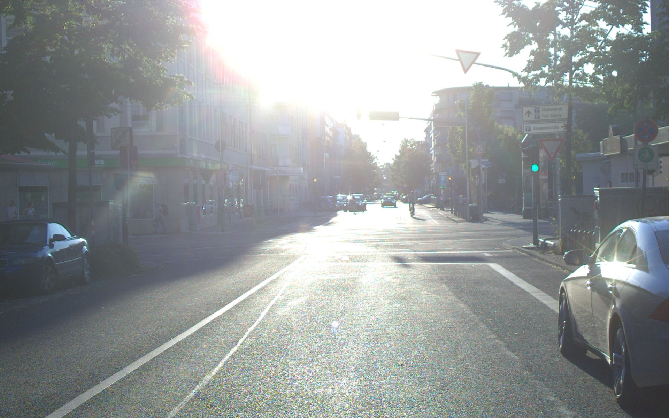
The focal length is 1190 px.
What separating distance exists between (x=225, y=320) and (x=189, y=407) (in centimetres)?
645

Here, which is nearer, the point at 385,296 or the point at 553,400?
the point at 553,400

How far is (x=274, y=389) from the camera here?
9.44m

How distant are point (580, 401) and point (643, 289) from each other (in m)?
1.07

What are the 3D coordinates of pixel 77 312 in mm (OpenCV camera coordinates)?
(-3670, 1540, 17229)

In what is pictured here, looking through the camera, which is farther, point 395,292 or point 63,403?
point 395,292

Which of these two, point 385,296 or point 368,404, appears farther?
point 385,296

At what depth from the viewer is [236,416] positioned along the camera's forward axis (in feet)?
26.9

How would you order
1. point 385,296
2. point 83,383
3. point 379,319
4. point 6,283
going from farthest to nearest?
point 6,283
point 385,296
point 379,319
point 83,383

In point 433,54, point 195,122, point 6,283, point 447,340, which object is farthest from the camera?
point 195,122

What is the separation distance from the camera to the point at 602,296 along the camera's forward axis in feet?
32.2

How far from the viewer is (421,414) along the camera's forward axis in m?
8.47

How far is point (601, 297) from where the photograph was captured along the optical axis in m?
9.90

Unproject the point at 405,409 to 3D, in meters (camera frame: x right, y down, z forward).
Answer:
(0.52, 1.46, 8.57)

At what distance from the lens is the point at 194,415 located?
8294 millimetres

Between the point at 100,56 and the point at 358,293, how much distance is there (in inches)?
389

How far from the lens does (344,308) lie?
53.9 ft

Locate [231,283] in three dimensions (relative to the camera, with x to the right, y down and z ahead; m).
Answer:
(-1.91, 1.46, 22.48)

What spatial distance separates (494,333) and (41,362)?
513 centimetres

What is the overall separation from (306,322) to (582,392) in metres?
5.66

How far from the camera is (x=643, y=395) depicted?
838 cm

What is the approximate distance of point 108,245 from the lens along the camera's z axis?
87.8 ft

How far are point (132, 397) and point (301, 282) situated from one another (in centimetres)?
1290
